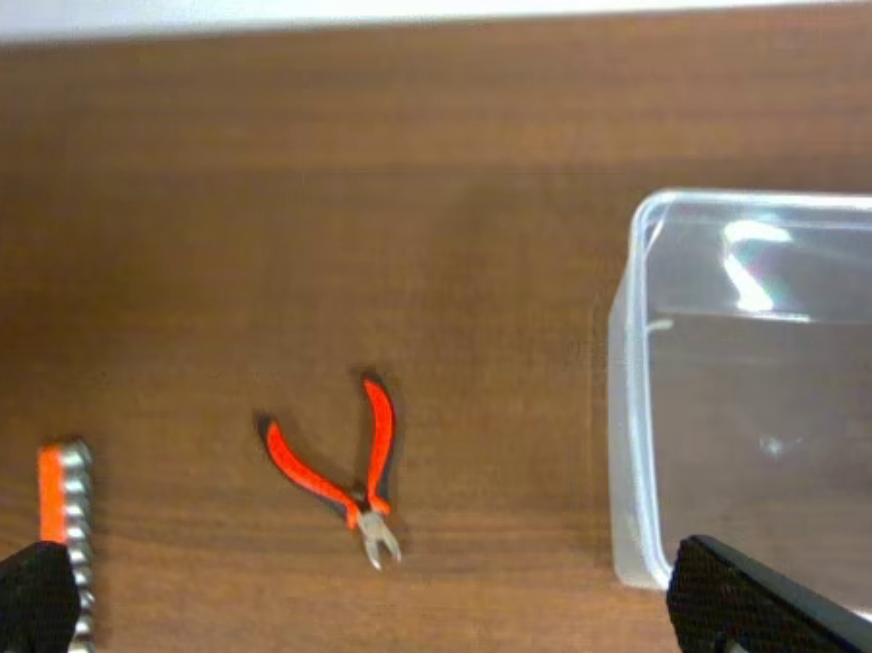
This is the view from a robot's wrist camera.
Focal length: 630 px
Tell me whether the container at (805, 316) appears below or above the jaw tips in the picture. Above.
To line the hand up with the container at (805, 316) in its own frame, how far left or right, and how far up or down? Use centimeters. Right 25.1 centimeters, then down 7.2 centimeters.
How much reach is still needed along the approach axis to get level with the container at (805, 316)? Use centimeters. Approximately 26.9 centimeters.
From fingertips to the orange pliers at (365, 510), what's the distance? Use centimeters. Approximately 25.2 centimeters.
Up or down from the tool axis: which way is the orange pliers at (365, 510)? Down.
